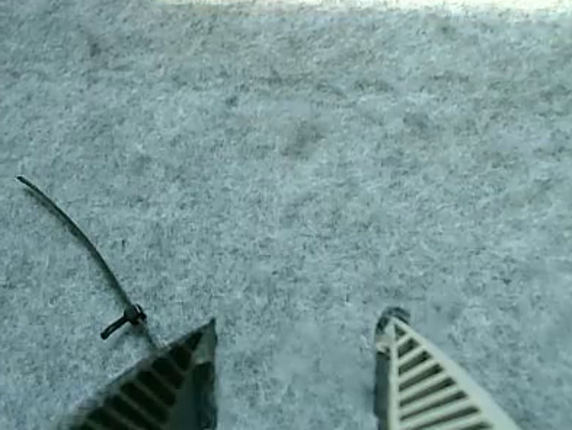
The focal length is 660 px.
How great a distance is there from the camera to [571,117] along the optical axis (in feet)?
0.59

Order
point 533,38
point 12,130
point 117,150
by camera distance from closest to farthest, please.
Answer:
1. point 533,38
2. point 117,150
3. point 12,130

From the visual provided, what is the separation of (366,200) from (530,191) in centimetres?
4.2

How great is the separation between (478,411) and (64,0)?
0.23m

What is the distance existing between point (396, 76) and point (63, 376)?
5.29 inches

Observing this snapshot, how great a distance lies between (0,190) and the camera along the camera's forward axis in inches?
9.14

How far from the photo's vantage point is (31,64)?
25.8 cm

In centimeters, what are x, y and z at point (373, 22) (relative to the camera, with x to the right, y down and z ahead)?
(2.7, -6.1, 21.4)

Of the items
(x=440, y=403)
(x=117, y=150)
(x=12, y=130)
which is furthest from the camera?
(x=12, y=130)

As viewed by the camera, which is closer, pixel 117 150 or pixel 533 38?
pixel 533 38

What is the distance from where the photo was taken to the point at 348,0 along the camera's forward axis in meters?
0.22

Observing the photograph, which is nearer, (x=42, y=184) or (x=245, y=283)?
(x=245, y=283)

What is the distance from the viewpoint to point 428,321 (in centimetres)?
16.6

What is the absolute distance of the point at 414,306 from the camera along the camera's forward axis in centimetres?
16.9

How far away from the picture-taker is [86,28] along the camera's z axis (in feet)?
0.84

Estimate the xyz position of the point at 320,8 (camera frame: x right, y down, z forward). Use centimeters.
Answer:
(1.1, -6.9, 22.4)

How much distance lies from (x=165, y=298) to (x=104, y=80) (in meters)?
0.09

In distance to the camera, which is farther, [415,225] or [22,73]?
[22,73]

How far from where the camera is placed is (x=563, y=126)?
17.9 cm

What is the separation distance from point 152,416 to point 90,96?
163 mm

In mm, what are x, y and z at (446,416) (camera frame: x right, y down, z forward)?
(25, 32, 105)

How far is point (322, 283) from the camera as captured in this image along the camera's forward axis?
179 mm
